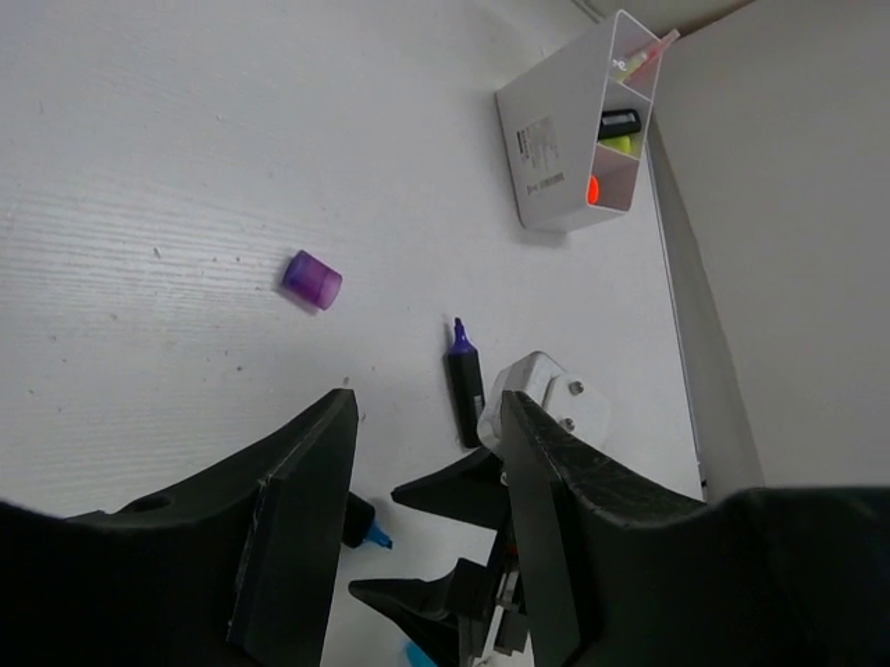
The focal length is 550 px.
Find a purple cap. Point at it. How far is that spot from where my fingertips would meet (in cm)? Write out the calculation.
Where the fingertips would meet: at (427, 400), depth: about 14.9 cm
Purple cap: at (313, 281), depth: about 32.8 cm
Forward = object depth - fingertip depth = 32.8 - 14.9 = 17.9 cm
Right of the fingertips: about -7.6 cm
Down from the fingertips: about -5.2 cm
Straight-line distance = sqrt(forward^2 + right^2 + down^2) = sqrt(17.9^2 + (-7.6)^2 + (-5.2)^2) = 20.1 cm
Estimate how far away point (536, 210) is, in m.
0.513
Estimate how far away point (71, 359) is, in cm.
24.3
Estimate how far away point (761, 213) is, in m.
0.780
